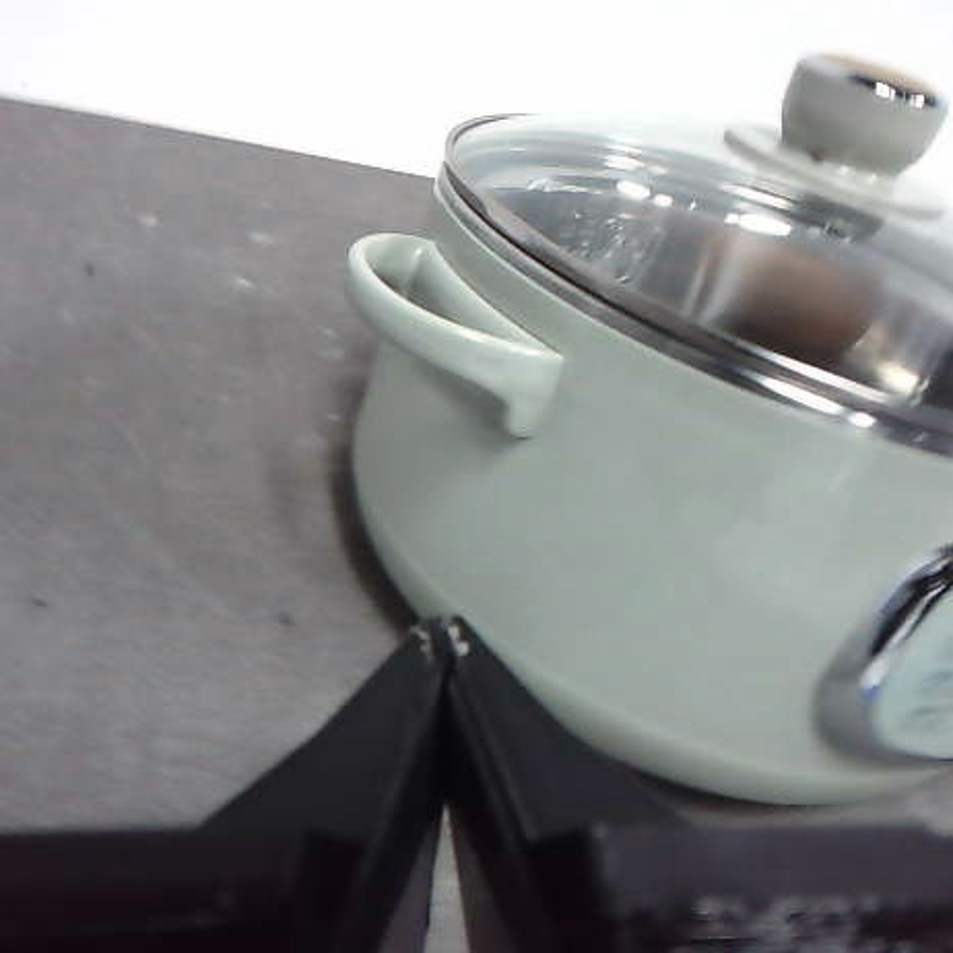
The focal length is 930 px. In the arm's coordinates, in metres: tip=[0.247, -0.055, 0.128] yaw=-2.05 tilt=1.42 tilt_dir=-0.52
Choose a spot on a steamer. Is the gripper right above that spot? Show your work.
Steamer: pixel (675, 564)
Where the gripper would land: below the image
Gap right in the image ~ 0.067 m
Gap up in the image ~ 0.084 m
Image right, in the arm's axes = (cos(yaw), sin(yaw)) = (cos(-2.05), sin(-2.05)) = (-0.461, -0.887)
Image up, in the arm's axes = (-sin(yaw), cos(yaw)) = (0.887, -0.461)
Move = gap right * image right + gap up * image up = 0.067 * (-0.461, -0.887) + 0.084 * (0.887, -0.461) = (0.044, -0.098) m
Target = tip + move = (0.247, -0.055) + (0.044, -0.098) = (0.291, -0.153) m
Length of the move = sqrt(0.044**2 + (-0.098)**2) = 0.107 m
Lined up (within 0.02 m)? 0.107 >= 0.02, so no
